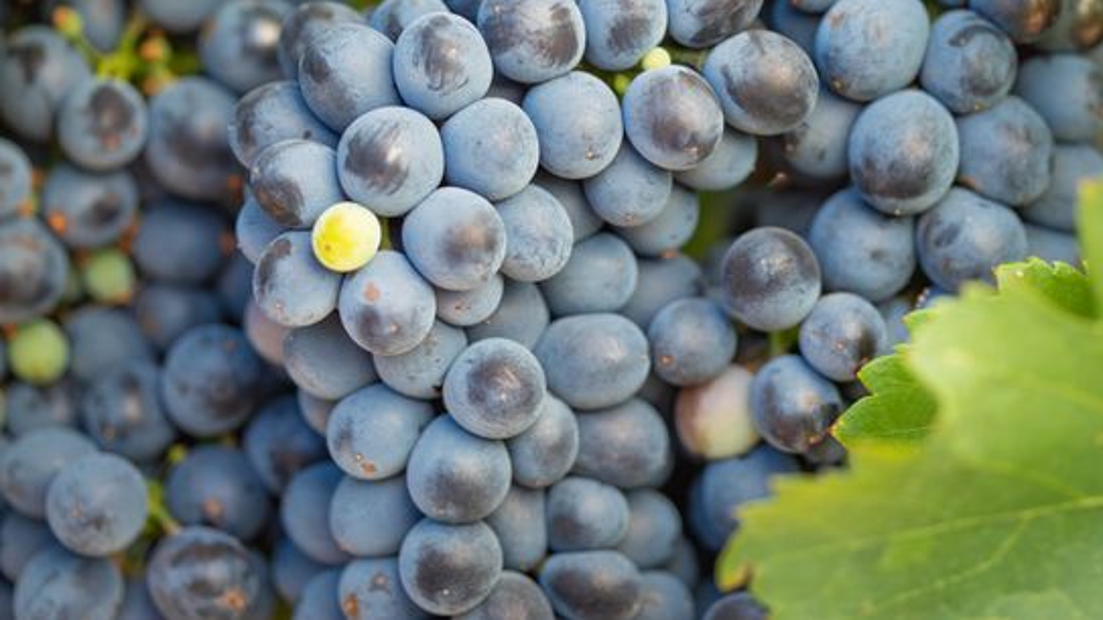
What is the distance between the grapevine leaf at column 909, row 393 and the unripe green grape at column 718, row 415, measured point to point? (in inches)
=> 1.2 in
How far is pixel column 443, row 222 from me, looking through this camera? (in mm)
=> 343 mm
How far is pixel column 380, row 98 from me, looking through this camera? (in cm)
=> 35.3 cm
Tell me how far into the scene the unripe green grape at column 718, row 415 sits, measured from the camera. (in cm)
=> 37.4 cm
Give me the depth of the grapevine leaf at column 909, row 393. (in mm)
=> 358 mm
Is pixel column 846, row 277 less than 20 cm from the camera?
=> no
